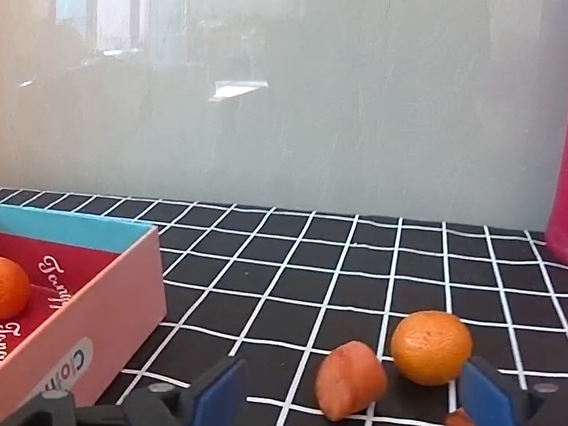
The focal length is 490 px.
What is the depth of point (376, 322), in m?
0.293
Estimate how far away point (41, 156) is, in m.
0.510
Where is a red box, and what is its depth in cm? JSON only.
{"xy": [103, 332], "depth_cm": 20.7}
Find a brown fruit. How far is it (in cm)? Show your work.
Location: (351, 377)
Opposite edges: (333, 350), (362, 409)
Apparent span = √((362 - 333)² + (409 - 350)²) = 66 px
Physical span ≈ 3.0 cm
Distance = focal length · physical span / apparent span = 490 · 3.0 / 66 = 22.3 cm
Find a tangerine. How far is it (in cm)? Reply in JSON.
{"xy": [1, 282], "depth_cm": 23.6}
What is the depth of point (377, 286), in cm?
33.2
